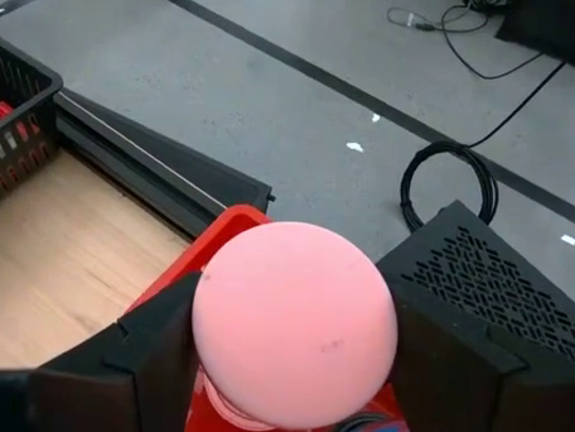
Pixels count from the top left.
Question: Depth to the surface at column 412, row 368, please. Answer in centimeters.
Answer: That's 8.6cm.

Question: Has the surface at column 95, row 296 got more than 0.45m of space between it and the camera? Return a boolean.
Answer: false

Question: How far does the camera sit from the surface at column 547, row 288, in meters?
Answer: I'd say 0.570m.

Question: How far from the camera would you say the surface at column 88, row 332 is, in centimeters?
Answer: 17.9cm from the camera.

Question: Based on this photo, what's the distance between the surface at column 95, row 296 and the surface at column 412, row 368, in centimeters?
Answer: That's roughly 15.6cm.

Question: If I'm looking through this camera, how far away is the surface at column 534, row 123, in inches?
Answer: Approximately 63.5in.

